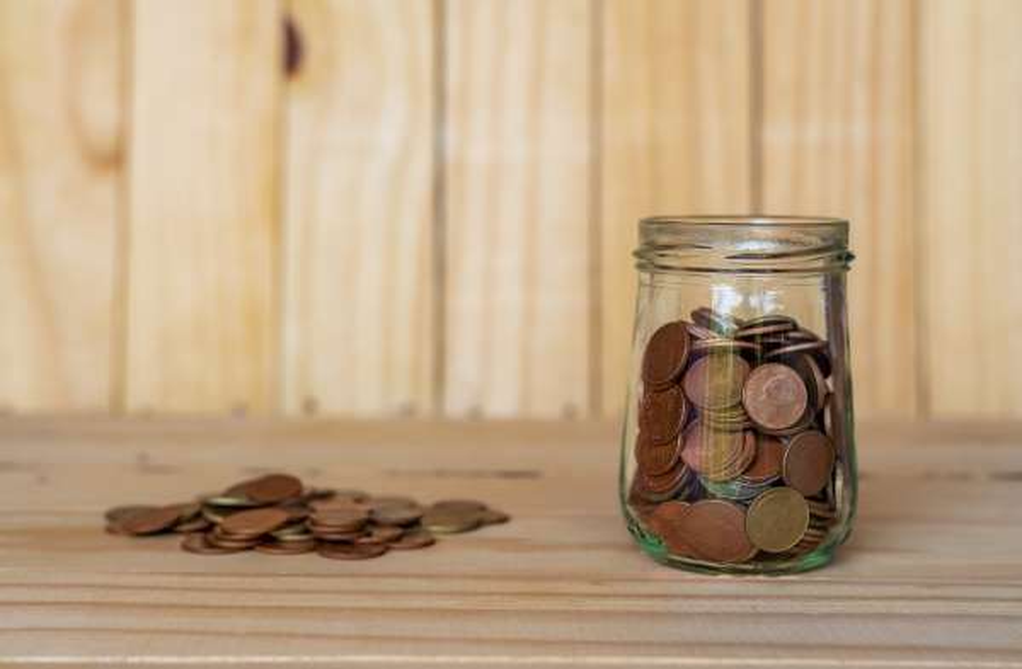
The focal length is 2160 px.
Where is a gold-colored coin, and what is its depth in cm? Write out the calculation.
Position in the image: (777, 520)
Edges: (757, 547), (798, 492)
Span in the image = √((798 − 757)² + (547 − 492)²) = 69 px
Real span ≈ 2.2 cm
Depth = focal length × real span ÷ span in the image = 2160 × 2.2 ÷ 69 = 68.9 cm
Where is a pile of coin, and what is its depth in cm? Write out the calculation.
Position in the image: (304, 521)
Edges: (106, 521), (508, 518)
Span in the image = √((508 − 106)² + (521 − 518)²) = 402 px
Real span ≈ 14.2 cm
Depth = focal length × real span ÷ span in the image = 2160 × 14.2 ÷ 402 = 76.3 cm
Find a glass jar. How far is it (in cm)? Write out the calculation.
Position in the image: (740, 394)
Edges: (736, 571), (743, 217)
Span in the image = √((743 − 736)² + (571 − 217)²) = 354 px
Real span ≈ 11.4 cm
Depth = focal length × real span ÷ span in the image = 2160 × 11.4 ÷ 354 = 69.6 cm
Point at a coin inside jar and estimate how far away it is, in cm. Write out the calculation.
Position in the image: (716, 531)
Edges: (685, 513), (753, 554)
Span in the image = √((753 − 685)² + (554 − 513)²) = 79 px
Real span ≈ 2.5 cm
Depth = focal length × real span ÷ span in the image = 2160 × 2.5 ÷ 79 = 68.4 cm
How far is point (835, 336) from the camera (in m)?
0.721
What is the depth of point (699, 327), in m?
0.694
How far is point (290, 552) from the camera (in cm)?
73.1
